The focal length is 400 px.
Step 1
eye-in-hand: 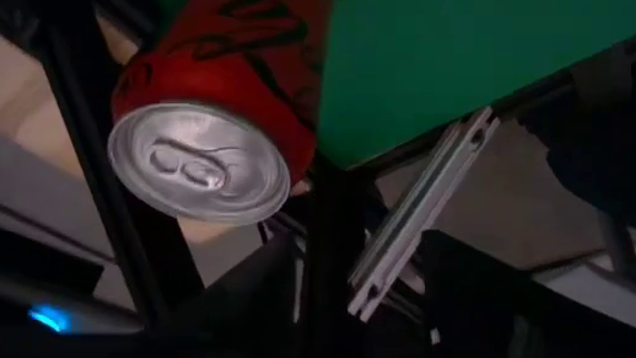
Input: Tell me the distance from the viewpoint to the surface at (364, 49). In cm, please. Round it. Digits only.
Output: 22
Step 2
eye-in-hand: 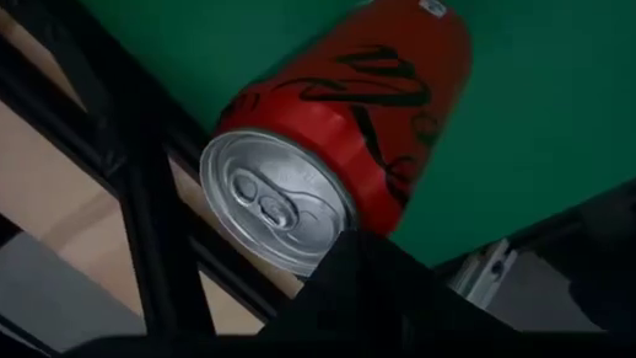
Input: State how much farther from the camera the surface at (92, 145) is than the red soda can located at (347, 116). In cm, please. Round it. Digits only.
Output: 14
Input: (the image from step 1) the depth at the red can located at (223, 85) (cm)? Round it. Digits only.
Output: 11
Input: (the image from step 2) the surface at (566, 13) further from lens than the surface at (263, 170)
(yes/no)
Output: Yes.
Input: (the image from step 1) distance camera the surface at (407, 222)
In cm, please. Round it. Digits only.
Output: 24
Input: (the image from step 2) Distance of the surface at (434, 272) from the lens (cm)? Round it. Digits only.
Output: 28
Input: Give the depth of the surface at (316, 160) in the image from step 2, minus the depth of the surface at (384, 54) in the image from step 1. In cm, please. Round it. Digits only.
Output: -12
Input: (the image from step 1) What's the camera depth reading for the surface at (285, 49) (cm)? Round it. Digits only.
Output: 12
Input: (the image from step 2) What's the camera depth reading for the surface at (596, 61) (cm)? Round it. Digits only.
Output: 19
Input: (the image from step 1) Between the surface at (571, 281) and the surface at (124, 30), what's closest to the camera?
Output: surface at (124, 30)
